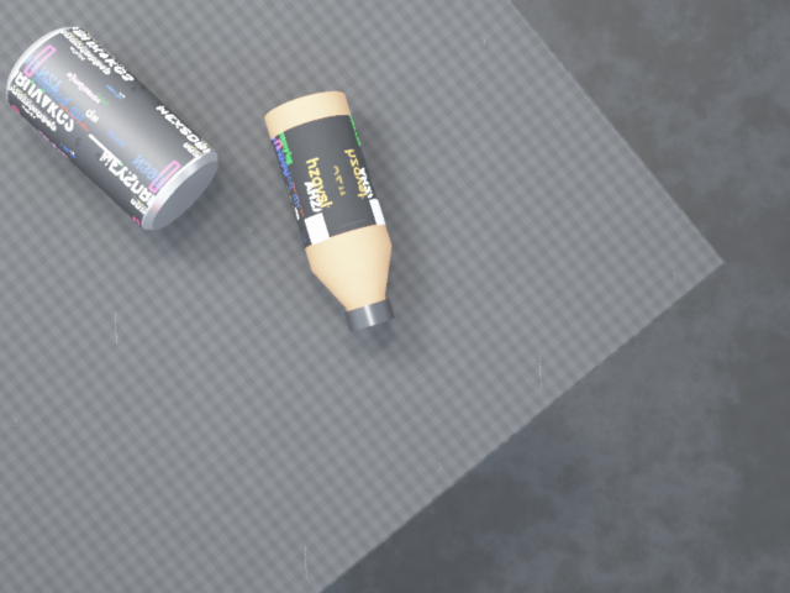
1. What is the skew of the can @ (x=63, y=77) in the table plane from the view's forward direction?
52 degrees
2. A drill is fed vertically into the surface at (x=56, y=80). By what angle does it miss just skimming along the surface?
90 degrees
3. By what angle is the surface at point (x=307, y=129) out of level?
3 degrees
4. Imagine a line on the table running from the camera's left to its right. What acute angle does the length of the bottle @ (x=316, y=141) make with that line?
73 degrees
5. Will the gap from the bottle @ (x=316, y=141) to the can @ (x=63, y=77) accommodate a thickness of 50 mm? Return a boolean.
false
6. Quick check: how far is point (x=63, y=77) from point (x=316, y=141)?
154 mm
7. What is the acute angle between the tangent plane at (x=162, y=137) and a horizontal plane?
33 degrees
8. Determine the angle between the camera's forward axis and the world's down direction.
0 degrees
